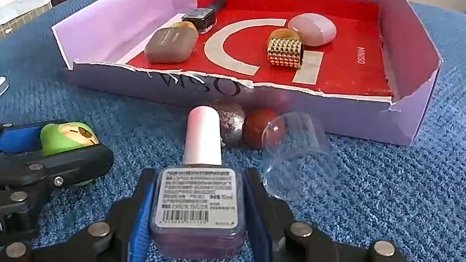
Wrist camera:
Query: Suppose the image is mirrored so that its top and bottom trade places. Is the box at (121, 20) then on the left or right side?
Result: Left
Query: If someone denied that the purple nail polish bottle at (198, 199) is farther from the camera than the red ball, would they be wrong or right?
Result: Right
